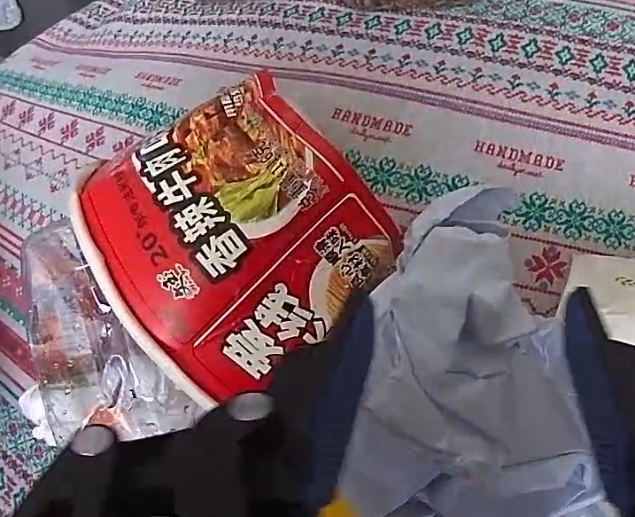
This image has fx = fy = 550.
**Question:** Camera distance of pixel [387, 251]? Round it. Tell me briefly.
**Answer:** The estimated depth of pixel [387, 251] from the camera is 18 cm.

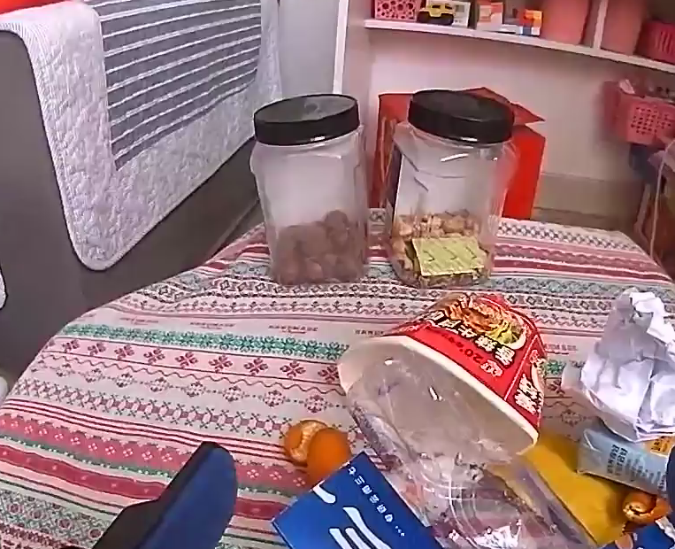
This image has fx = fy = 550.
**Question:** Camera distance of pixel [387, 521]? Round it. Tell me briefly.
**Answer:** The estimated depth of pixel [387, 521] from the camera is 22 cm.

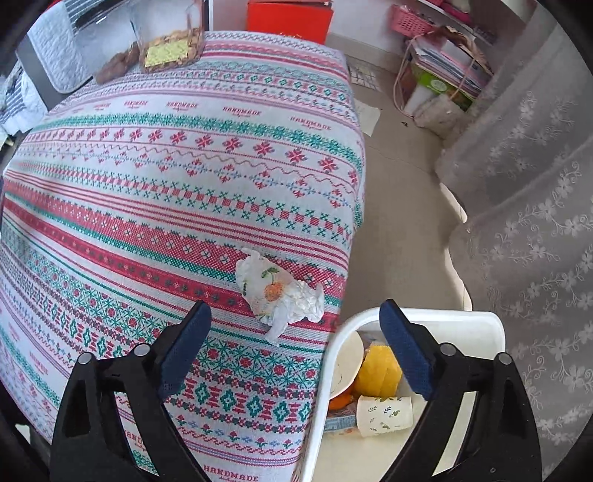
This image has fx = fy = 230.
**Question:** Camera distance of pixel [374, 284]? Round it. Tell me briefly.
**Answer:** The estimated depth of pixel [374, 284] from the camera is 45 cm.

